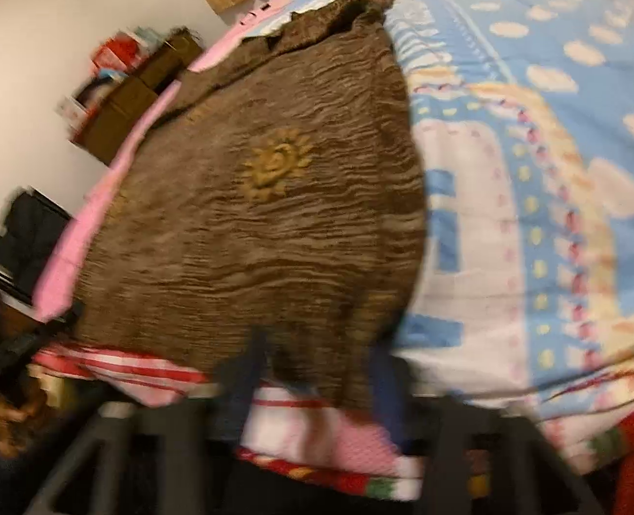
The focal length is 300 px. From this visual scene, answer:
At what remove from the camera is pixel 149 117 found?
480 millimetres

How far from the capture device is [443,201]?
0.098m

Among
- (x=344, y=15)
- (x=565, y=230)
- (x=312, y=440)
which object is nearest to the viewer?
(x=565, y=230)

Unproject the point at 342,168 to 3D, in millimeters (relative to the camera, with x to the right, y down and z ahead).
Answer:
(11, -39, 127)

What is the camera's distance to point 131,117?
1320 mm

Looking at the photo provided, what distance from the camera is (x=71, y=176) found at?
4.511 ft

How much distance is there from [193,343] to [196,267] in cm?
4.0

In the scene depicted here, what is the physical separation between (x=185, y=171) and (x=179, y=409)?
194 mm

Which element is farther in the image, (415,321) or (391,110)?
(391,110)

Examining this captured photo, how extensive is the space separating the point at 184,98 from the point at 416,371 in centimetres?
46.3

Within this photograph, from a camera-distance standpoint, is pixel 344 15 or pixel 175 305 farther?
pixel 344 15

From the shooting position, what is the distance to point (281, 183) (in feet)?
0.471

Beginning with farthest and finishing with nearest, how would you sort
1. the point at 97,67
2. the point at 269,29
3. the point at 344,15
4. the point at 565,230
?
the point at 97,67 > the point at 269,29 > the point at 344,15 > the point at 565,230

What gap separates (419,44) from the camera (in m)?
0.136

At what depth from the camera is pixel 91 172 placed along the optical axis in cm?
150.3

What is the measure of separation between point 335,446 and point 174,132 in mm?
341

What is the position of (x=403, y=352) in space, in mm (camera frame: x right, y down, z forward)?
(28, 31, 92)

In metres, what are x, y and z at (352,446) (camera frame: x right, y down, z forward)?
(0.013, 0.067, 0.090)

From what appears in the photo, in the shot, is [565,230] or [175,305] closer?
[565,230]

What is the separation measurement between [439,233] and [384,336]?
39 millimetres

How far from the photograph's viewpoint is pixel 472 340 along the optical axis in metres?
0.079

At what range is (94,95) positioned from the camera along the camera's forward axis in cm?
126.0

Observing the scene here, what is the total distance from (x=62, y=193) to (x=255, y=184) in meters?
1.965
